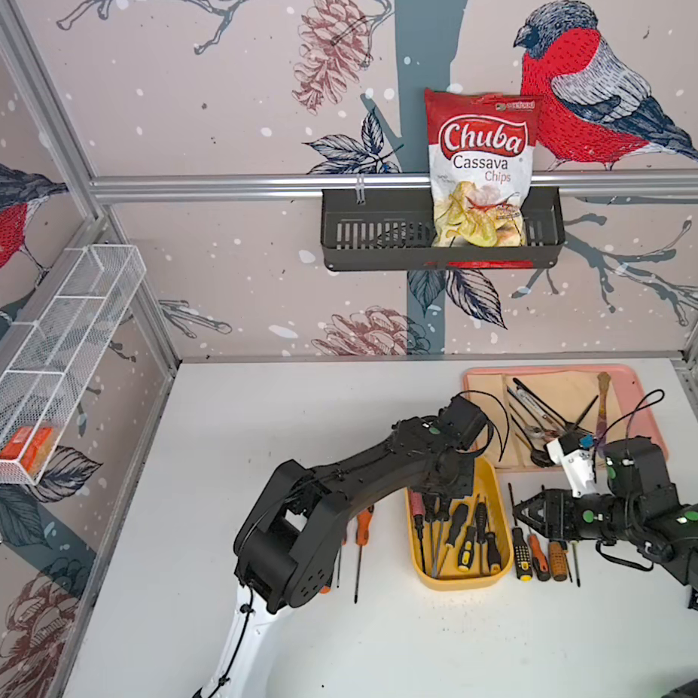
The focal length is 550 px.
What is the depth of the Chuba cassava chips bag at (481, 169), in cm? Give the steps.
True span: about 23.6 cm
Opposite edges: (481, 90), (481, 248)
Span in pixels = 248 - 90 = 158 px
Distance from the camera = focal length * true span / span in pixels = 550 * 23.6 / 158 = 82.2 cm
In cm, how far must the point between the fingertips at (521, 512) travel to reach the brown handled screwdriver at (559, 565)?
15.8
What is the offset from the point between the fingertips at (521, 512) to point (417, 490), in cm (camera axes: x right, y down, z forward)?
-15.3, -2.1, 7.5
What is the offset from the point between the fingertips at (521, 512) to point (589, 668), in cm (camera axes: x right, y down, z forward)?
10.6, 23.9, 1.4
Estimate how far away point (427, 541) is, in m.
0.938
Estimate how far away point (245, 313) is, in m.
1.184
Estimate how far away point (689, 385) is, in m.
1.205
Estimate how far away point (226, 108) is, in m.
0.884
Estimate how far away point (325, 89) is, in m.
0.866
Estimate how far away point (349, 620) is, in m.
0.877
